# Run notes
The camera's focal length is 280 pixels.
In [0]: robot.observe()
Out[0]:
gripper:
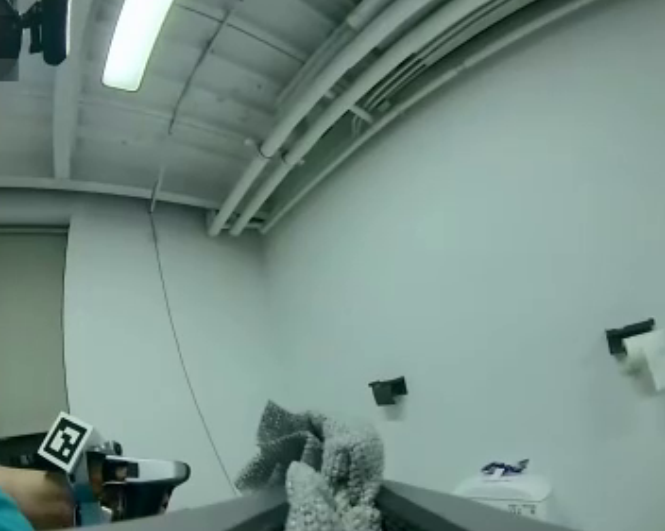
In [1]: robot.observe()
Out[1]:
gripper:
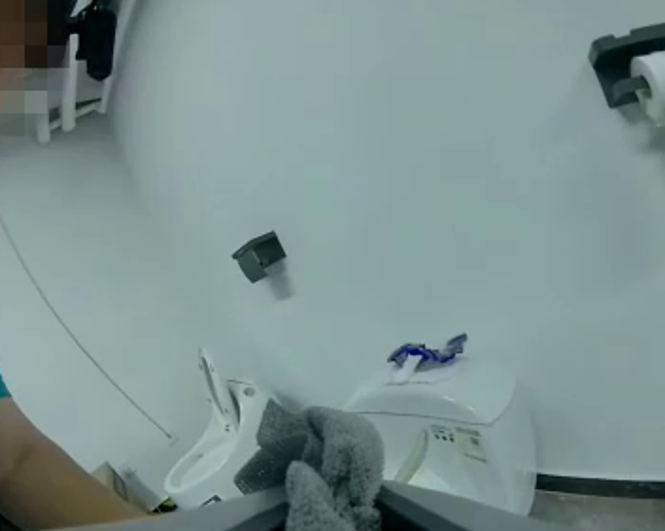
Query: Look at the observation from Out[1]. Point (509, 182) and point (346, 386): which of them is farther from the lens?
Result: point (346, 386)
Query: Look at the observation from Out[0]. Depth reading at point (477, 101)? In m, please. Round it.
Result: 1.3
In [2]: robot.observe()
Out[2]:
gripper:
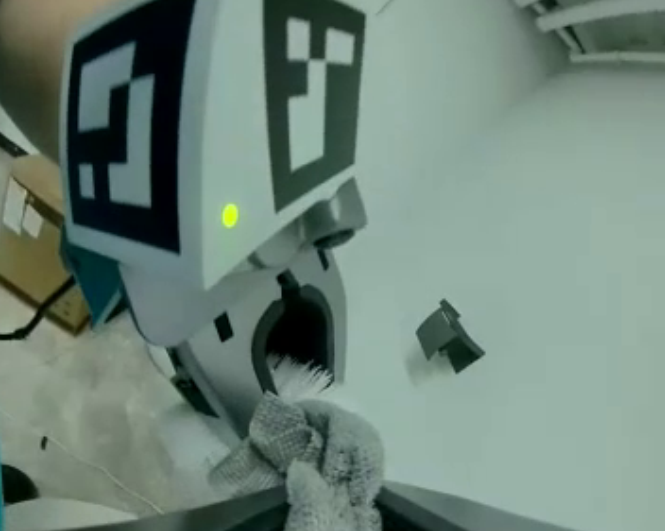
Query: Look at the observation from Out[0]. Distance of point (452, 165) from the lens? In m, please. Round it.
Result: 1.4
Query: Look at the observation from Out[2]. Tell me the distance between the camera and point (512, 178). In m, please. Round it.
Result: 1.0
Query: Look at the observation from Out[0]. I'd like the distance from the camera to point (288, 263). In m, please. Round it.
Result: 2.3
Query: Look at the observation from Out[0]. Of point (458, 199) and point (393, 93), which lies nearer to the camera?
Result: point (458, 199)
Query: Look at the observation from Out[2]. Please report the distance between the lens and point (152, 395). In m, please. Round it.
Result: 1.0
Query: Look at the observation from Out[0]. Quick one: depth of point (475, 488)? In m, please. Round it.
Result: 0.7
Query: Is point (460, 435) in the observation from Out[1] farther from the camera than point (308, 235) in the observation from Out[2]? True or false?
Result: true
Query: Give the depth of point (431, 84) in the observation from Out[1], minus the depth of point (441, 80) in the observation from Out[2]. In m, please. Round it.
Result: -0.8
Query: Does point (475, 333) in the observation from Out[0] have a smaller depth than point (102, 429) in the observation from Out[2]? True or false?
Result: false
